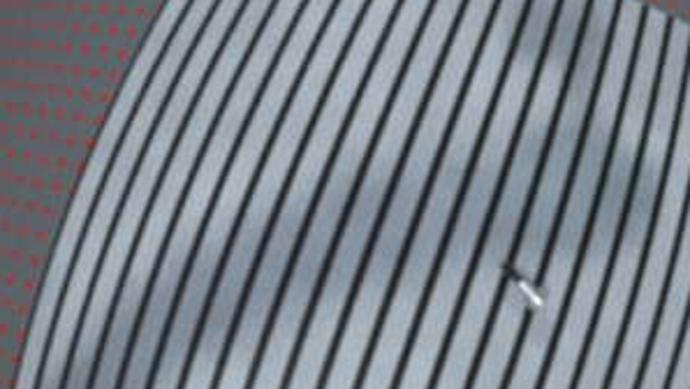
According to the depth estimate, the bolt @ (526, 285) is 330 millimeters from the camera.
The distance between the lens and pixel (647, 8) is 383 millimeters.
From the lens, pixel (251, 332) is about 350 millimeters away.
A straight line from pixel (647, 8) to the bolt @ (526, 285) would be 242 millimeters long.
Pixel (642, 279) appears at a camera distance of 335 millimeters.
